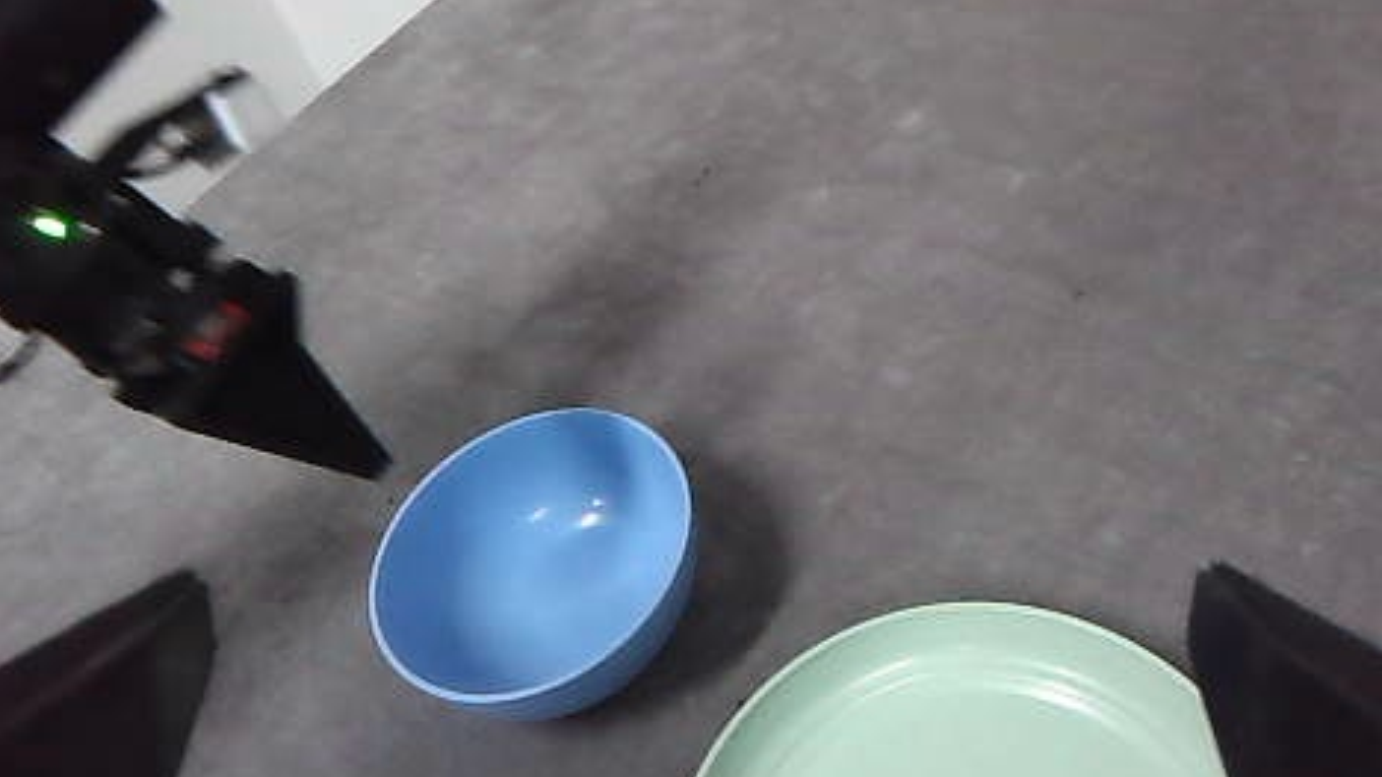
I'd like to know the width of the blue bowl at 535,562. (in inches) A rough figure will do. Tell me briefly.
The physical width of the blue bowl at 535,562 comes out to 5 in.
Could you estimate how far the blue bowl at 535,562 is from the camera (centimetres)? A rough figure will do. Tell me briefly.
The range from the camera to the blue bowl at 535,562 is 57 cm.
